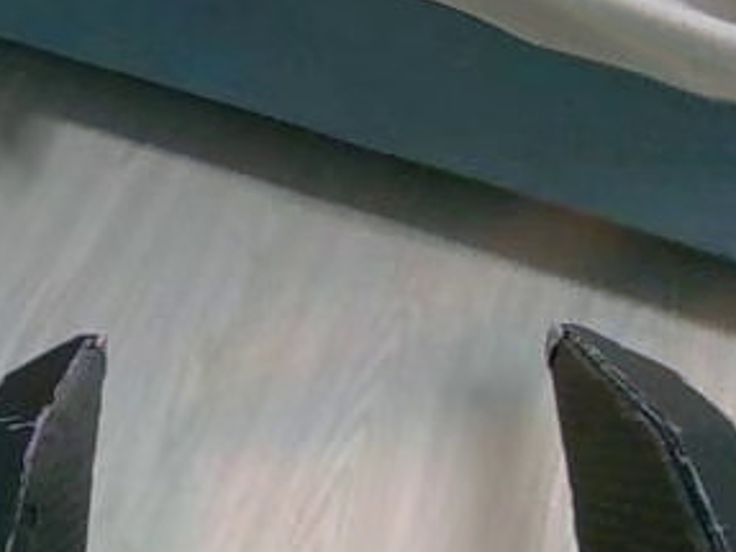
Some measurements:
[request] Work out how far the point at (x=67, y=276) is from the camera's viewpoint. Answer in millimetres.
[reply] 813
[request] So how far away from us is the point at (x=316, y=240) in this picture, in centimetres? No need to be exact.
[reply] 85
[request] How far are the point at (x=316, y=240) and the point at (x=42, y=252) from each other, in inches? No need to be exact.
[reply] 9
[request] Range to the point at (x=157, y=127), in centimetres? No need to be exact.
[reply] 89
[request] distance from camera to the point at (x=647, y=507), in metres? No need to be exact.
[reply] 0.09
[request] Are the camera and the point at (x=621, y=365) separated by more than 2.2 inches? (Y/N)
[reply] Y
